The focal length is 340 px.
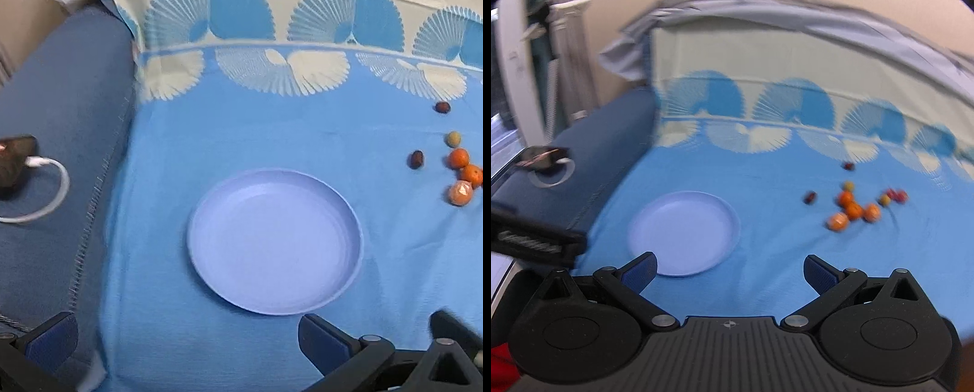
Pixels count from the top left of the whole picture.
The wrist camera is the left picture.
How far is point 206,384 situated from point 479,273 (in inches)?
14.10

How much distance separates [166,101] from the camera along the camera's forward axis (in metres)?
0.606

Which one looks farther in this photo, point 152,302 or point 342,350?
point 152,302

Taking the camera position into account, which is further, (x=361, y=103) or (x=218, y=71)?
(x=218, y=71)

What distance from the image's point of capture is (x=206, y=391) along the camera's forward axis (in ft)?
0.949

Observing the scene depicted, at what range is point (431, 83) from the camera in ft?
2.053

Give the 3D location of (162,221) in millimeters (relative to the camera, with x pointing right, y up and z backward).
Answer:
(-100, -32, -425)

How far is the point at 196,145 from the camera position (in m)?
0.522

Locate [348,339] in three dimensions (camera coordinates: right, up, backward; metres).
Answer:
(0.037, -0.047, -0.103)

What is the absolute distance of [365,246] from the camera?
39.1 centimetres

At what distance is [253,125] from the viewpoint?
54.7 centimetres

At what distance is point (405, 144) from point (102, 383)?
1.771 feet

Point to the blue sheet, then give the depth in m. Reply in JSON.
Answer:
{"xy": [246, 130], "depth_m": 0.542}

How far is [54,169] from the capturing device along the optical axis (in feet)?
1.008

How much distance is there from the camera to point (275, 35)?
658 mm

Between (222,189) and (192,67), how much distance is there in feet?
1.151

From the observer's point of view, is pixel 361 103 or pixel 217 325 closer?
pixel 217 325

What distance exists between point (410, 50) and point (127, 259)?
74.3 centimetres
